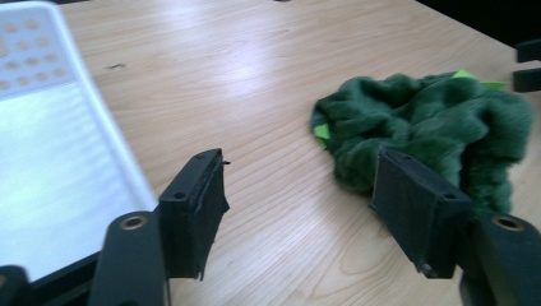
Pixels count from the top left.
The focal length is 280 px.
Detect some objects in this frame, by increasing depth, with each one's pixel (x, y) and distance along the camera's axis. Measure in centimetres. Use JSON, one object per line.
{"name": "green cloth", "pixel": [468, 133], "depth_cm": 16.3}
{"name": "white plastic basket", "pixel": [68, 171], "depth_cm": 21.5}

